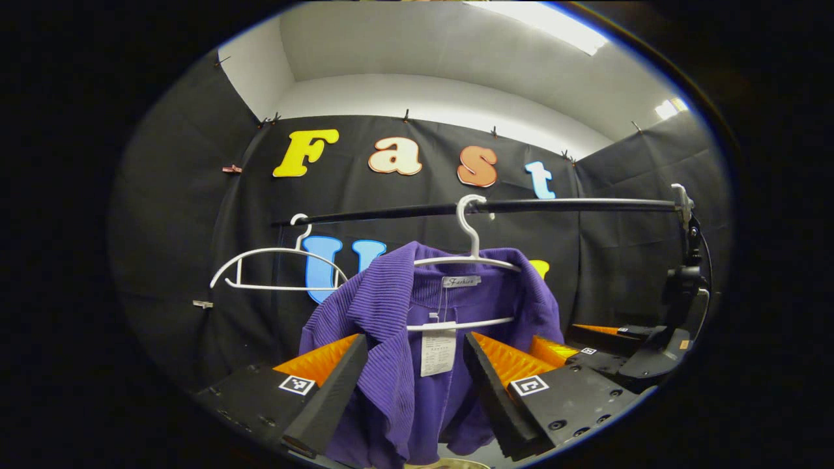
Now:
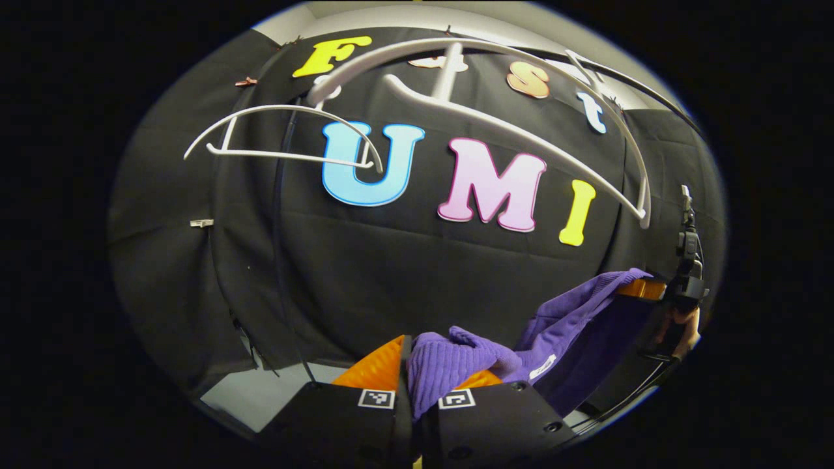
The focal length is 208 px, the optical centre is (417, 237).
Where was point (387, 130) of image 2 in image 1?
[355, 246]
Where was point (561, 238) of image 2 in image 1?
hidden
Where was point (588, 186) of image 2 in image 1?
[542, 262]
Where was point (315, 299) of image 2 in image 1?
hidden
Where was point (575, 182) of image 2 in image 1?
[525, 263]
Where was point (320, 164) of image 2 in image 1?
[304, 273]
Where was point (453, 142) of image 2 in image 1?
hidden
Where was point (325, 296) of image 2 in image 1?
hidden
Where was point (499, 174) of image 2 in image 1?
hidden
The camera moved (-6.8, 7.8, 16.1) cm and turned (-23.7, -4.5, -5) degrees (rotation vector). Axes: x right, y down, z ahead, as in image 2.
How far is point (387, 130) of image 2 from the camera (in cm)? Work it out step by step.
Same point in image 1: (355, 246)
Lens distortion: too large to triangulate
Estimated depth ≈ 54.4 cm
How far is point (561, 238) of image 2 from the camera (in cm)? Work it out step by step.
Same point in image 1: hidden, so can't triangulate
Estimated depth ≈ 66.2 cm
